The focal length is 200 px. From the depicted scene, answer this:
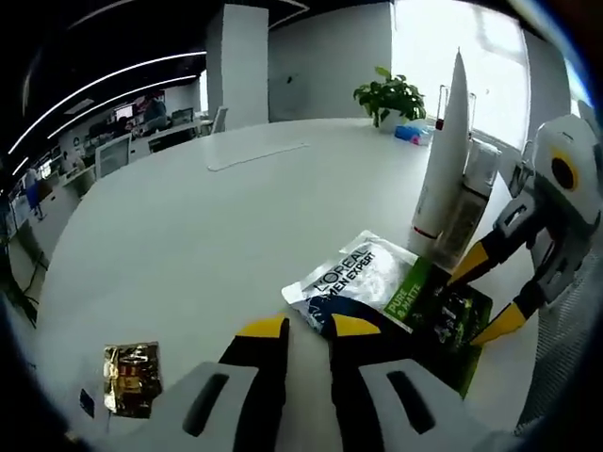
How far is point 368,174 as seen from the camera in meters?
0.35

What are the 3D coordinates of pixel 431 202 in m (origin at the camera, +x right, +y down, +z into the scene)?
(0.103, -0.018, 0.138)

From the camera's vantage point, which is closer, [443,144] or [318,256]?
[443,144]

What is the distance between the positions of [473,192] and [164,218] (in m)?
0.35

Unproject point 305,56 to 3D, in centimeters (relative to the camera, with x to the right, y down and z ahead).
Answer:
(0.6, -273.5, 237.6)

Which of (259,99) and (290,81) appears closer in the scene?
(259,99)

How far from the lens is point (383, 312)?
12.6 cm

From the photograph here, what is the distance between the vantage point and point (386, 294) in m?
0.14

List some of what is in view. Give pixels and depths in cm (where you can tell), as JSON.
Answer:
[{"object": "gold packet", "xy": [130, 377]}, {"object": "white table", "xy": [187, 245], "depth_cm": 19.0}]

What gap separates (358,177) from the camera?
1.102 ft

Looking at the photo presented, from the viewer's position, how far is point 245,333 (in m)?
0.08

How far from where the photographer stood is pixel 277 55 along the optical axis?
2664 millimetres

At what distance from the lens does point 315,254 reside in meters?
0.18

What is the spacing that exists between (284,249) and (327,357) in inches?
4.27

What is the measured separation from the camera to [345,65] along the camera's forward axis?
82.40 inches

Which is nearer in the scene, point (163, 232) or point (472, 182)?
point (472, 182)

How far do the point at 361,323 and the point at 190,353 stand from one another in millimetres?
114

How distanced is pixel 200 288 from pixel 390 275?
16.2 centimetres
